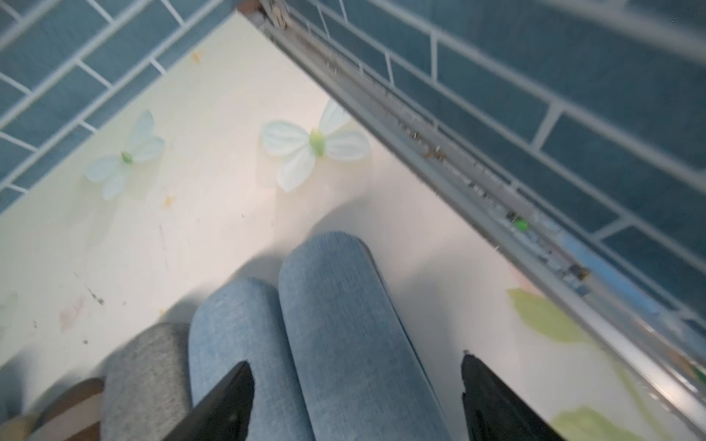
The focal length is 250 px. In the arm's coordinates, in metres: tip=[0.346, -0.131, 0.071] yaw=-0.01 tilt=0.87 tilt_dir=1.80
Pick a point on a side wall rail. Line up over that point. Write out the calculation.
Side wall rail: at (497, 183)
Going straight down, the gripper lands at: (372, 359)
Gap right in the picture ~ 0.101 m
Gap up in the picture ~ 0.130 m
Picture right, in the arm's axes = (cos(yaw), sin(yaw)) = (cos(-0.01), sin(-0.01)) = (1.000, -0.010)
Picture up, in the arm's axes = (-sin(yaw), cos(yaw)) = (0.010, 1.000)
Move = gap right * picture right + gap up * picture up = 0.101 * (1.000, -0.010) + 0.130 * (0.010, 1.000) = (0.102, 0.129) m
Goal = tip + move = (0.346, -0.131) + (0.102, 0.129) = (0.448, -0.002) m
Distance to move = sqrt(0.102**2 + 0.129**2) = 0.164 m
Already lined up (within 0.02 m)? 0.164 >= 0.02, so no
